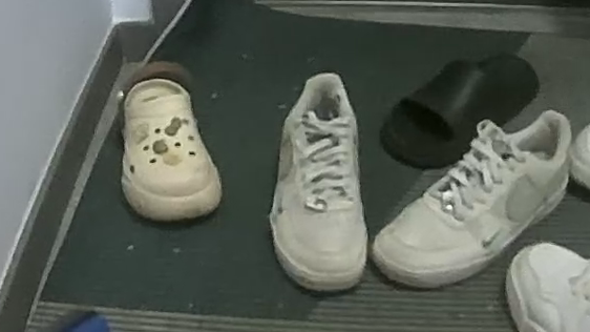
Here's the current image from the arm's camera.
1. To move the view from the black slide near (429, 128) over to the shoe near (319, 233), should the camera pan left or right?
left
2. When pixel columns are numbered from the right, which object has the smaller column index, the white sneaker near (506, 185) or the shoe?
the white sneaker
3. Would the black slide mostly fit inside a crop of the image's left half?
no
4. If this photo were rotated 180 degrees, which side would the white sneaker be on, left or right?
left
